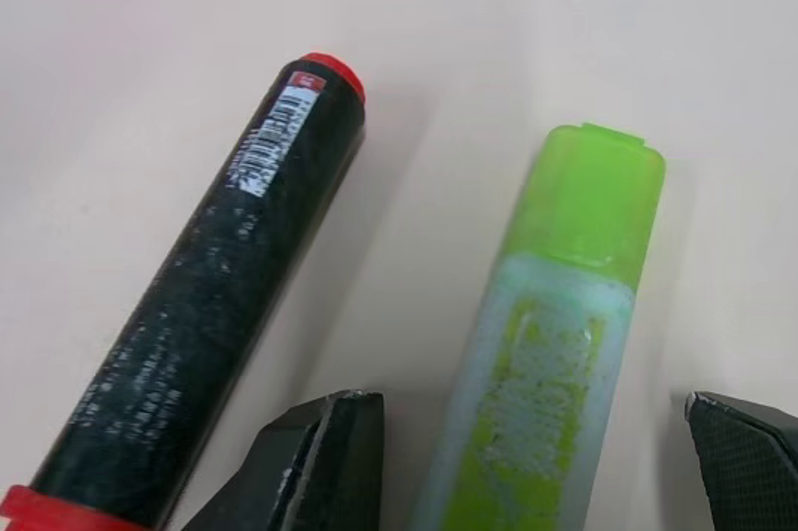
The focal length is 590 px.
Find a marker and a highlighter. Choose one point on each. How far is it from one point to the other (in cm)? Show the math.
Marker: at (179, 366), depth ≈ 9.0 cm
Highlighter: at (530, 442), depth ≈ 8.9 cm
Offset in the image plane ≈ 5.5 cm
Depth offset = 9.0 - 8.9 = 0.1 cm
Total distance = sqrt(offset in the image plane^2 + depth offset^2) = sqrt(5.5^2 + 0.1^2) = 5.5 cm
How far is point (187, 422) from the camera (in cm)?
9.0
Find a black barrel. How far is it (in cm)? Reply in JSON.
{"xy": [194, 331], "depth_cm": 9.2}
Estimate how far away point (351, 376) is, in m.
0.105
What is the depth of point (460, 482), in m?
0.087
